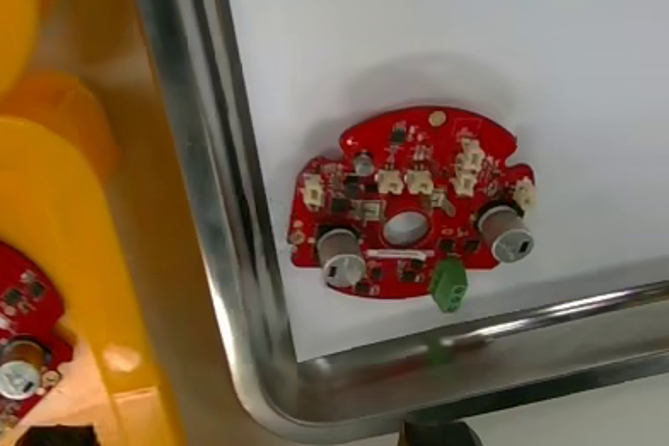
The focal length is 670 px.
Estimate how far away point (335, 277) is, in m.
0.246
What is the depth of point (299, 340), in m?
0.276
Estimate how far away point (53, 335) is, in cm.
26.0
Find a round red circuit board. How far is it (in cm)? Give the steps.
Location: (449, 170)
Endpoints: (294, 202), (531, 202)
Size in pixels = 531 - 294 = 237 px
True size: about 8.9 cm
Distance = focal length * true size / size in pixels = 670 * 8.9 / 237 = 25.2 cm
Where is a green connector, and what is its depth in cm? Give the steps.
Location: (447, 284)
Endpoints: (448, 258), (448, 311)
Size in pixels = 311 - 258 = 53 px
True size: about 2.1 cm
Distance = focal length * true size / size in pixels = 670 * 2.1 / 53 = 26.5 cm
